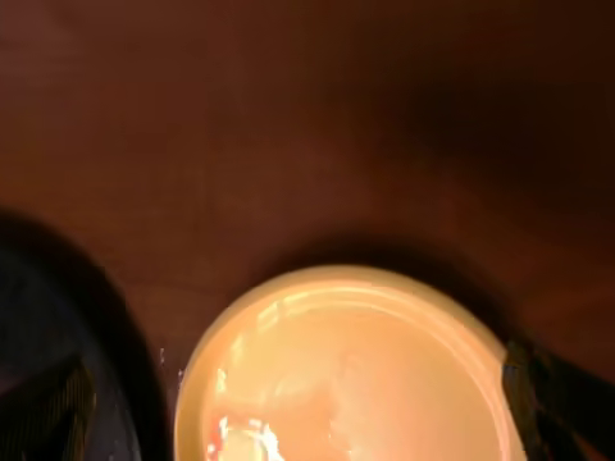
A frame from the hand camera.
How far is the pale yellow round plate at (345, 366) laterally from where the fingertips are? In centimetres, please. 3.2 right
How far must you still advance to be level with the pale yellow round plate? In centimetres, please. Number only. 10.7
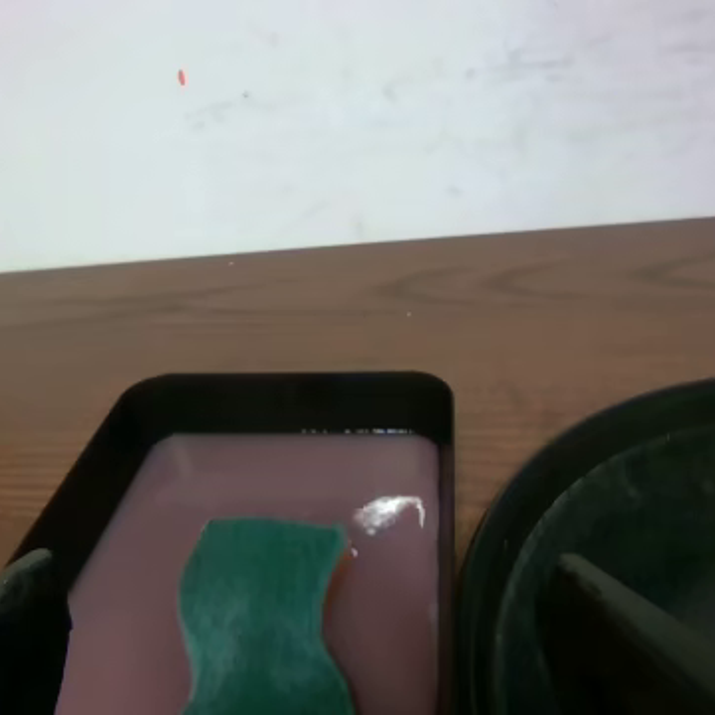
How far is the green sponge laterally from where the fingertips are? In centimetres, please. 1.6 left
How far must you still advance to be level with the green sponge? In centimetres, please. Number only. 13.3
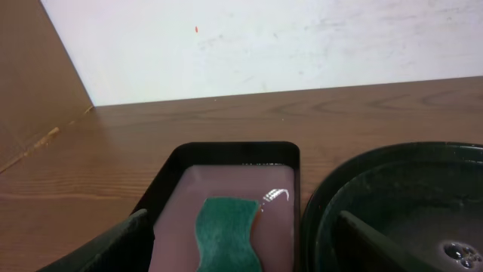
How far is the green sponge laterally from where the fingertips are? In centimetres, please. 1.6 left
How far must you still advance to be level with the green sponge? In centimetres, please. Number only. 13.3
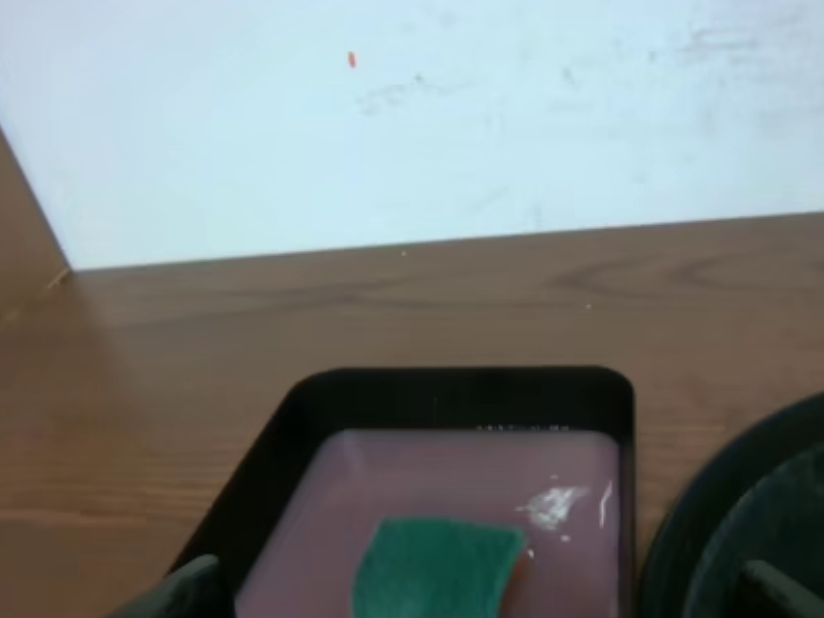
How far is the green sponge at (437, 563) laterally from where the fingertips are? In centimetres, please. 1.7 left
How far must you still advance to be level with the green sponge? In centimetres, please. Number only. 13.5
